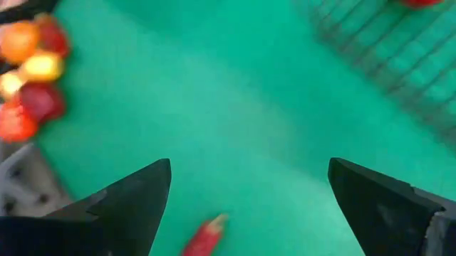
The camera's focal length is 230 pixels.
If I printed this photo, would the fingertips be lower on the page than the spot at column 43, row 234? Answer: No
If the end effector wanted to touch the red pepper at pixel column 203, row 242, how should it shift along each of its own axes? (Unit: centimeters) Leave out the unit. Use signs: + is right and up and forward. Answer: [-5.5, -23.3, 17.3]
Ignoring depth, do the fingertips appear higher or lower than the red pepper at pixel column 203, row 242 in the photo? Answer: Higher
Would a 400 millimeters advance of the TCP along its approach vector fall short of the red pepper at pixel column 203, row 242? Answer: No
